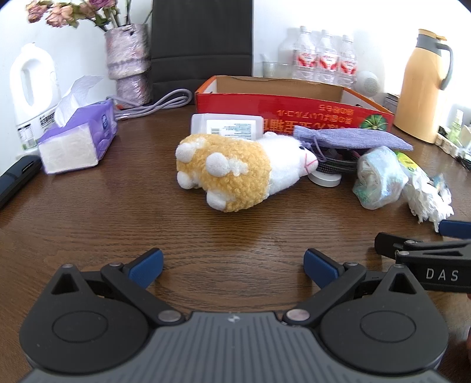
- When pixel columns are numbered from the right, which object has the smaller column index, the plush lamb at (x=238, y=172) or the lilac woven drawstring pouch at (x=344, y=137)?
= the lilac woven drawstring pouch
- Swinging the camera left or right: which one points it more at the lilac woven drawstring pouch at (x=344, y=137)?
= right
